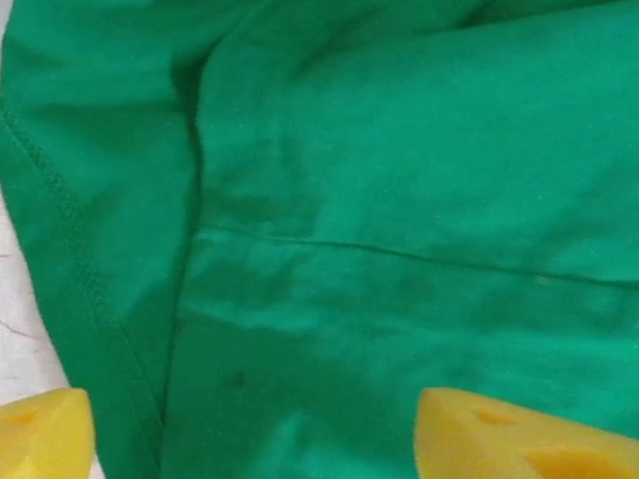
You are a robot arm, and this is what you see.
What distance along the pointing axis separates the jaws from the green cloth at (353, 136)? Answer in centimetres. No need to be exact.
7 cm.

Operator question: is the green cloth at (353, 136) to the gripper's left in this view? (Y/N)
N.

